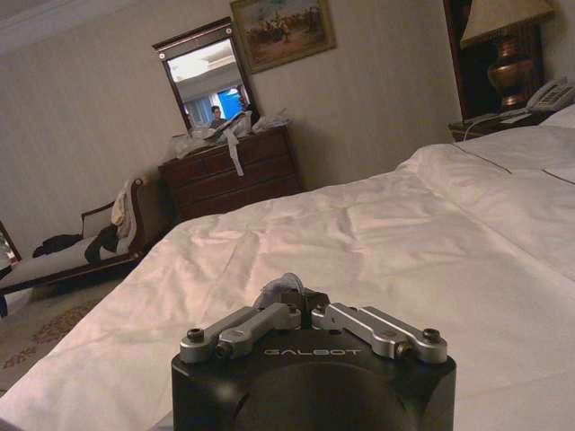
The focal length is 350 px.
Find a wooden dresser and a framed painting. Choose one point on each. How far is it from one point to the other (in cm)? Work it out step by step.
Wooden dresser: pixel (207, 186), depth ≈ 311.2 cm
Framed painting: pixel (282, 31), depth ≈ 316.4 cm
Gap across the image ≈ 155.5 cm
Depth gap = 316.4 - 311.2 = 5.2 cm
Total distance = sqrt(gap across the image^2 + depth gap^2) = sqrt(155.5^2 + 5.2^2) = 155.6 cm
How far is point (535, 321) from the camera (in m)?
0.460
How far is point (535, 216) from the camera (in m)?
0.632
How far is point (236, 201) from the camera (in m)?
3.137
